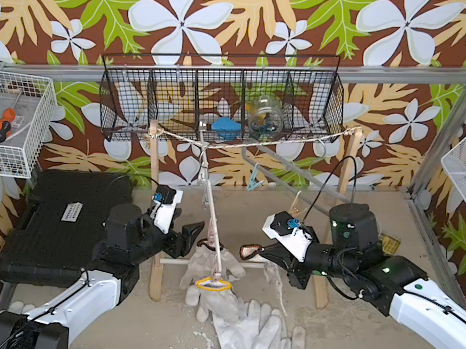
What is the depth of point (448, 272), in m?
1.090
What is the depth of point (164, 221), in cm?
77.5
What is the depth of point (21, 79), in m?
0.929
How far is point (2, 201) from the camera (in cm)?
105.2
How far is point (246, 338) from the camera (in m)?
0.906
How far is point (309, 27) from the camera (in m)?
0.880
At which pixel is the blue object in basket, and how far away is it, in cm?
(224, 127), 95.9 cm
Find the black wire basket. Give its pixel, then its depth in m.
(200, 96), 0.993 m
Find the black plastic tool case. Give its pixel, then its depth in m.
(48, 241), 1.010 m
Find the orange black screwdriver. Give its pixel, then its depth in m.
(2, 128), 0.812 m
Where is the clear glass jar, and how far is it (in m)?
(267, 120), 0.995 m
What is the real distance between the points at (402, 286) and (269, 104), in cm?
56.1
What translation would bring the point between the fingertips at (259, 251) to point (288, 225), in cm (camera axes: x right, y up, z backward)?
3.1, 5.1, 12.3
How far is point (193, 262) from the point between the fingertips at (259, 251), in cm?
20.1
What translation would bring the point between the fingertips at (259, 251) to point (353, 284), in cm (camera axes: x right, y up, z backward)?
11.6, -3.9, 18.2
